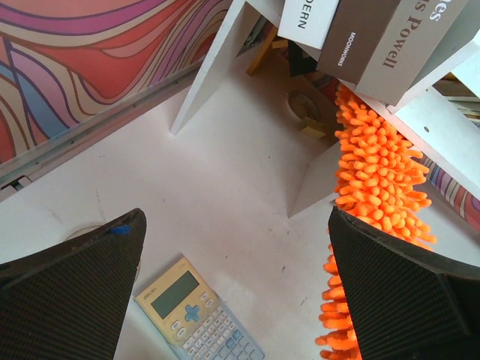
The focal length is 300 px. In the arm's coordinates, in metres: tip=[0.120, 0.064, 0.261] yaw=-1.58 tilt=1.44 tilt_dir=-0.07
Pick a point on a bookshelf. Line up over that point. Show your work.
Bookshelf: at (424, 115)
Where the gripper would land: (138, 294)
Gap right in the image ~ 0.249 m
Gap up in the image ~ 0.182 m
Image right, in the arm's axes = (cos(yaw), sin(yaw)) = (cos(-1.58), sin(-1.58)) = (-0.009, -1.000)
Image up, in the arm's axes = (-sin(yaw), cos(yaw)) = (1.000, -0.009)
Move = gap right * image right + gap up * image up = 0.249 * (-0.009, -1.000) + 0.182 * (1.000, -0.009) = (0.180, -0.251) m
Target = tip + move = (0.120, 0.064) + (0.180, -0.251) = (0.300, -0.187) m
Length of the move = sqrt(0.180**2 + (-0.251)**2) = 0.309 m
Already lined up (within 0.02 m)? 0.309 >= 0.02, so no
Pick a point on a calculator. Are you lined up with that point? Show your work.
Calculator: at (196, 322)
Where the gripper would land: (138, 294)
Gap right in the image ~ 0.070 m
Gap up in the image ~ -0.026 m
Image right, in the arm's axes = (cos(yaw), sin(yaw)) = (cos(-1.58), sin(-1.58)) = (-0.009, -1.000)
Image up, in the arm's axes = (-sin(yaw), cos(yaw)) = (1.000, -0.009)
Move = gap right * image right + gap up * image up = 0.070 * (-0.009, -1.000) + (-0.026) * (1.000, -0.009) = (-0.027, -0.070) m
Target = tip + move = (0.120, 0.064) + (-0.027, -0.070) = (0.093, -0.006) m
Length of the move = sqrt((-0.027)**2 + (-0.070)**2) = 0.075 m
Lined up (within 0.02 m)? 0.075 >= 0.02, so no
